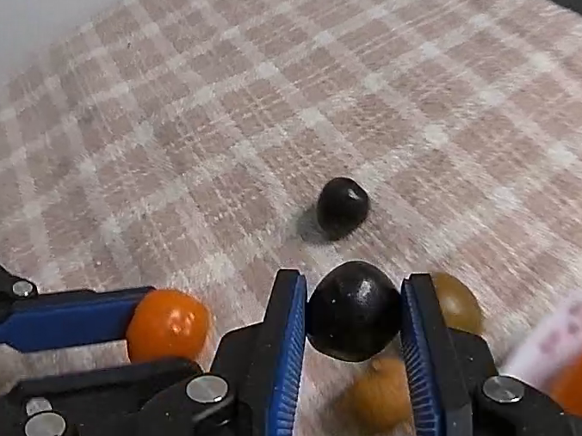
Input: Viewed from the camera, which direction does the dark round fruit located at (355, 303) move if it trades places with the smaller orange located at (169, 323): left or right?
Output: left
Input: In this photo, which way should my eyes move to go from the smaller orange located at (169, 323) to the dark round fruit located at (355, 303), right or left?
Output: right
